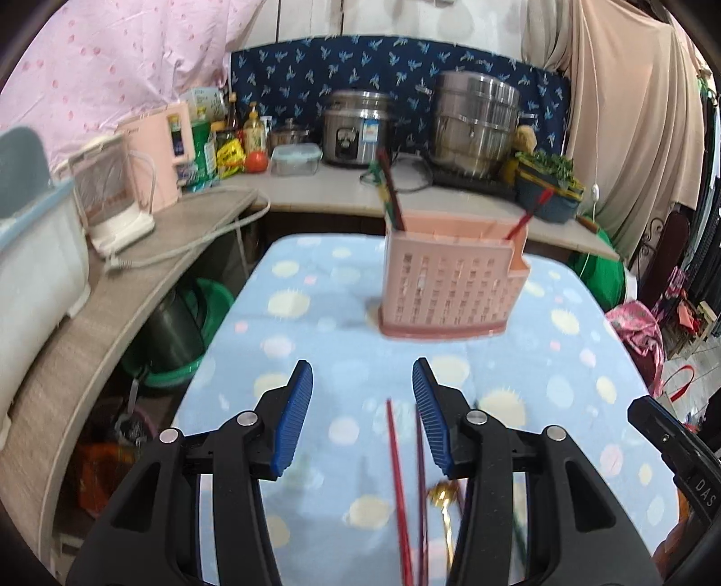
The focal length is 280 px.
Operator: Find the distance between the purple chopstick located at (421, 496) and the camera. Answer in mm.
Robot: 196
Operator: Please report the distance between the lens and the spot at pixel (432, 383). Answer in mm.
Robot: 99
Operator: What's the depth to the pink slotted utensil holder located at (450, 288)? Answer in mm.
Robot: 298
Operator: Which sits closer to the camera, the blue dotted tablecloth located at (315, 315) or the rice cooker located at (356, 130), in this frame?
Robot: blue dotted tablecloth
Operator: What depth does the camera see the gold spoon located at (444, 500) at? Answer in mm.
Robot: 188
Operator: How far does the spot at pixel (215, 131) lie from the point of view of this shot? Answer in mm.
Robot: 750
